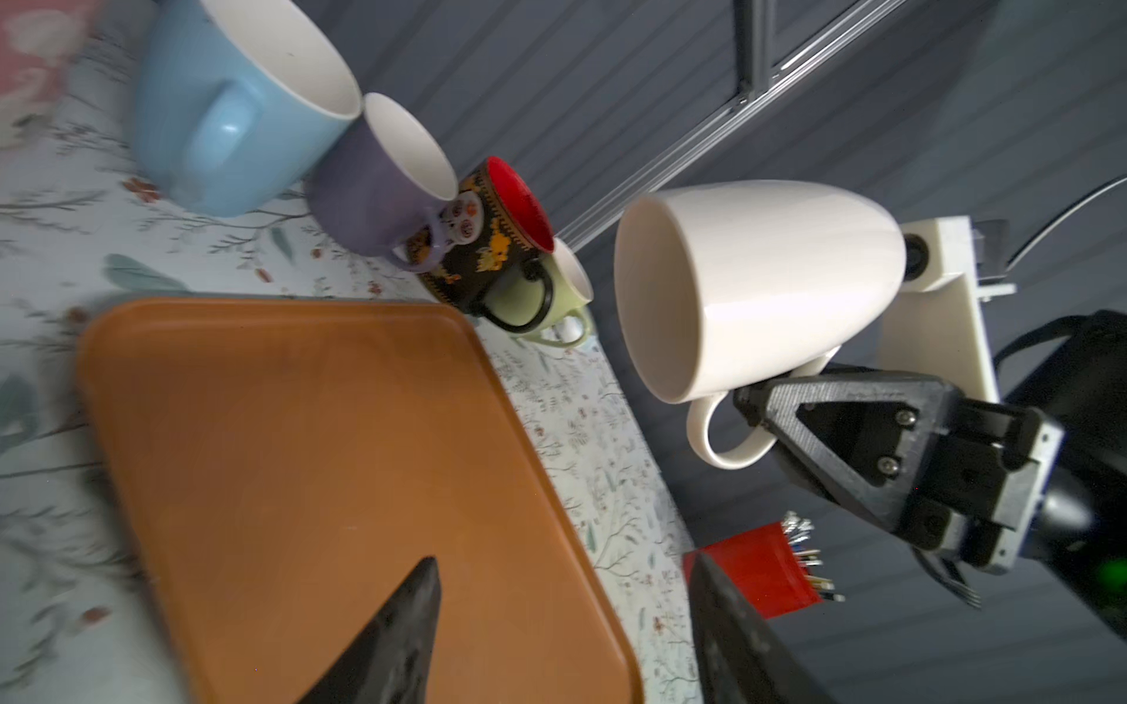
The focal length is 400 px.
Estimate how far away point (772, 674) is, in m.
0.061
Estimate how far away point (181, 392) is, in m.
0.183
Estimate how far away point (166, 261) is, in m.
0.207
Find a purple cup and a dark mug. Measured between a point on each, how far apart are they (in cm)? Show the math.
Purple cup: at (385, 182), depth ~ 28.3 cm
Dark mug: at (499, 228), depth ~ 35.1 cm
Difference in the image plane ~ 7.1 cm
Depth difference = 35.1 - 28.3 = 6.8 cm
Straight-line distance = sqrt(difference in the image plane**2 + depth difference**2) = sqrt(7.1**2 + 6.8**2) = 9.8 cm
